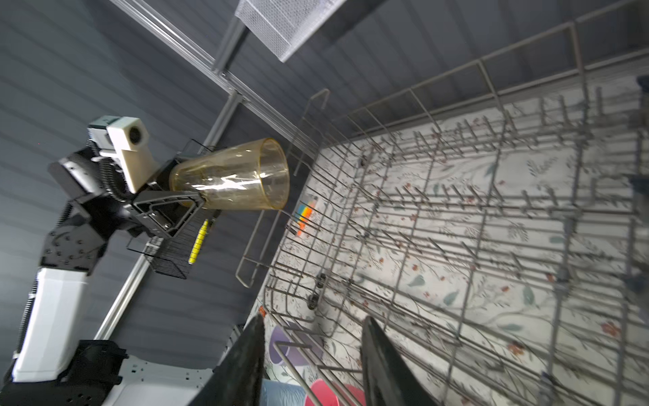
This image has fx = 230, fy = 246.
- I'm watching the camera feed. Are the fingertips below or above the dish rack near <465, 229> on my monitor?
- Below.
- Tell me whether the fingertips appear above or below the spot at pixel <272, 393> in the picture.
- Above.
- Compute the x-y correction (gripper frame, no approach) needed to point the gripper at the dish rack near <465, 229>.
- Right by 269 millimetres, down by 135 millimetres.
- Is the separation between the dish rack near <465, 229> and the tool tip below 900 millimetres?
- Yes.
